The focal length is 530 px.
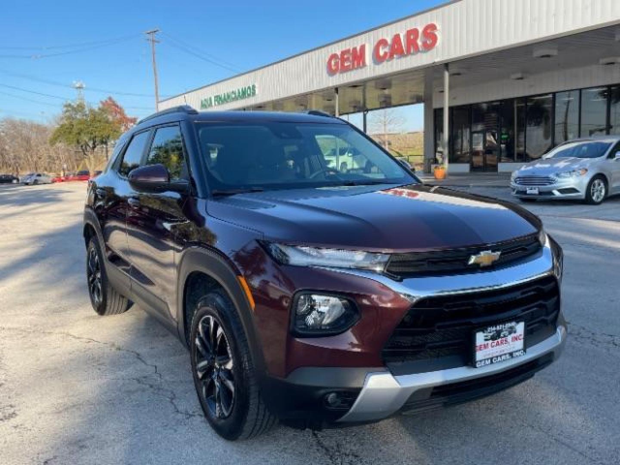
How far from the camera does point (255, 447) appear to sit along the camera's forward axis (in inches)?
110

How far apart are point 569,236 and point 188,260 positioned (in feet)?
24.2

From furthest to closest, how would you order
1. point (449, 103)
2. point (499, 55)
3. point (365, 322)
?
point (449, 103)
point (499, 55)
point (365, 322)

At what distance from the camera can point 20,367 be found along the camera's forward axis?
13.3ft

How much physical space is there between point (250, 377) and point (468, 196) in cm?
174

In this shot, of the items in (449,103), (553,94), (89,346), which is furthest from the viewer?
(449,103)

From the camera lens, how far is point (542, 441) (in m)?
2.79

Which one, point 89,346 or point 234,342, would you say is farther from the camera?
point 89,346

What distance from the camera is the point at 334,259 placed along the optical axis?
2.30 metres

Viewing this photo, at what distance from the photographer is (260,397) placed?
8.26 feet

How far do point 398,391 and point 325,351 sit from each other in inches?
13.6

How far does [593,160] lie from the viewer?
1248 cm

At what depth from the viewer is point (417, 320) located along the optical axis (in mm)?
2260

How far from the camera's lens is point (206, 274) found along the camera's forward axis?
9.25 feet

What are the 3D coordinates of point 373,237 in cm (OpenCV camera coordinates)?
(28, 2, 234)

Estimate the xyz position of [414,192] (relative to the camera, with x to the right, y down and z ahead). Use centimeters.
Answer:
(65, -25, 331)

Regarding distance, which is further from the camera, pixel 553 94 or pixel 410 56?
pixel 553 94

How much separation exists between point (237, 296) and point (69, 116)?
5817cm

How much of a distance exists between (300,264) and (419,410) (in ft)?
2.70

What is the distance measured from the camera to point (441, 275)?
2.30 m

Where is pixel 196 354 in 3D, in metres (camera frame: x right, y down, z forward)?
(-0.64, 0.69, 3.03)

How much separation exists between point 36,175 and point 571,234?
184ft

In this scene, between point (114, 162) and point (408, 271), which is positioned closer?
point (408, 271)
